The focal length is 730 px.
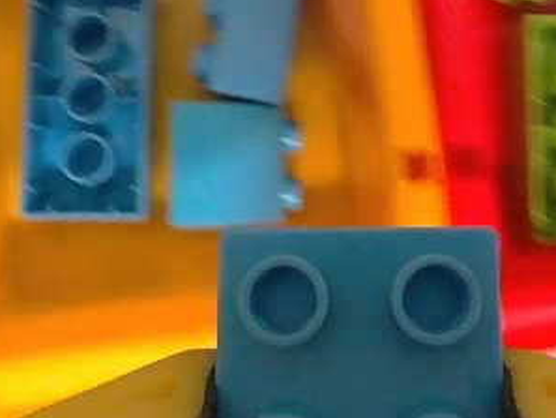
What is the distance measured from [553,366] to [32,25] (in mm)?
160

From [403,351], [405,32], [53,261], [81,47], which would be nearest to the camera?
[403,351]

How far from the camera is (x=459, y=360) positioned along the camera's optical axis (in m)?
0.08

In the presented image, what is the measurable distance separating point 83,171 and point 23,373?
0.05 m

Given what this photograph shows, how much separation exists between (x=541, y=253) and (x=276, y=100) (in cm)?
8.3

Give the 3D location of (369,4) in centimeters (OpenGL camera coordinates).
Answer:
(1.8, 4.1, -14.1)

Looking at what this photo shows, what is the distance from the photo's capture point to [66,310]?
0.689ft

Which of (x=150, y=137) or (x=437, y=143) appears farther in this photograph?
(x=150, y=137)

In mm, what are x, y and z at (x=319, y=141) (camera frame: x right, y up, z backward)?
(12, 20, -218)

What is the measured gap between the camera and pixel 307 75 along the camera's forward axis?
21.6 cm

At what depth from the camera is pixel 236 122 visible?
0.622 ft

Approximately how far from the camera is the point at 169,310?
0.20 m

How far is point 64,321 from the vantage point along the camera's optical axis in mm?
198

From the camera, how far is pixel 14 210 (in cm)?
21.2

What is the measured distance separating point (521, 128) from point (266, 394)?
14.6 centimetres

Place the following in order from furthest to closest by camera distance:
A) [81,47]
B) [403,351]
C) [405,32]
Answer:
1. [81,47]
2. [405,32]
3. [403,351]

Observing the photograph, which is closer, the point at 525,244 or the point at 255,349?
the point at 255,349

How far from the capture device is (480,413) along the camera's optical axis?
78 mm

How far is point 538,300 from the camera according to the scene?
0.588 ft

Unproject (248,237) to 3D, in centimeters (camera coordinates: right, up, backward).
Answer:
(-0.3, -0.3, -8.2)

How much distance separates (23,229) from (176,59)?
0.07 metres

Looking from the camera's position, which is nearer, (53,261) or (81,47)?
(81,47)

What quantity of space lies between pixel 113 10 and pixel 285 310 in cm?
13.7
